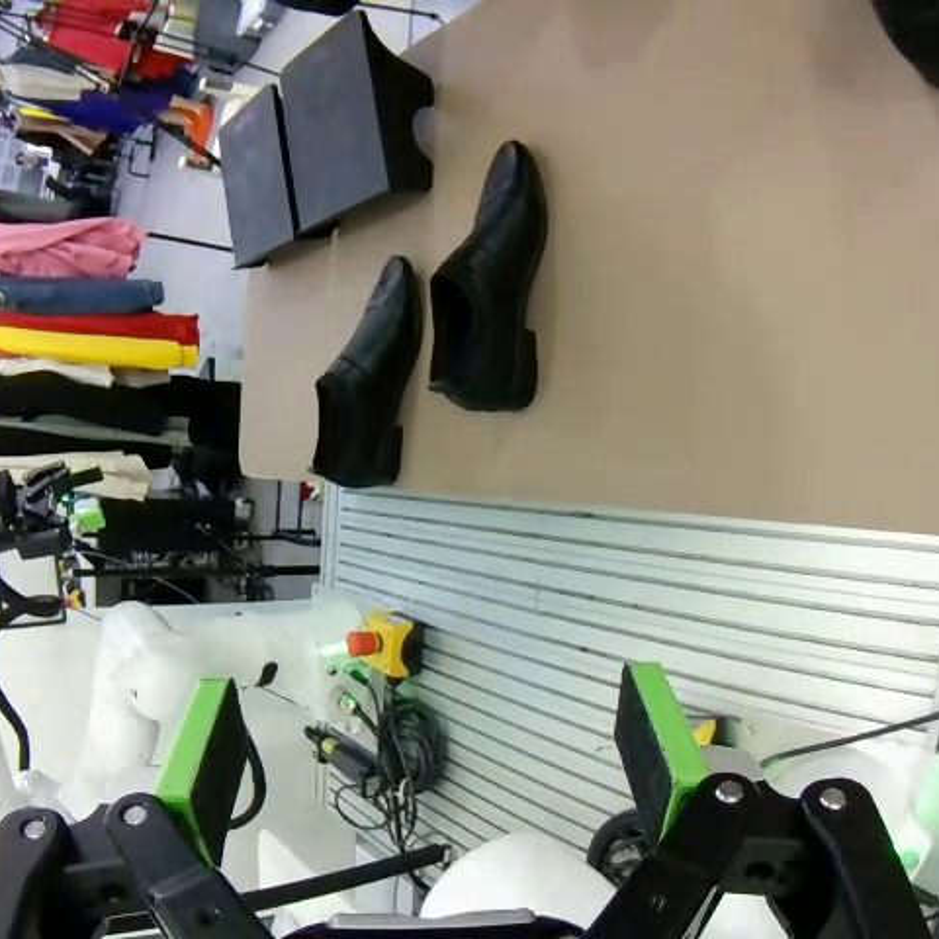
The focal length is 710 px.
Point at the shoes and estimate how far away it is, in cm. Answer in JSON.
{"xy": [370, 372], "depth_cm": 78.6}
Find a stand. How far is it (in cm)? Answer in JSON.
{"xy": [331, 130], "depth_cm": 82.2}
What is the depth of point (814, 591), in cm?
56.0
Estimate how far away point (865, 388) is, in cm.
41.0
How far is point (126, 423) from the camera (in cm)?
203.6
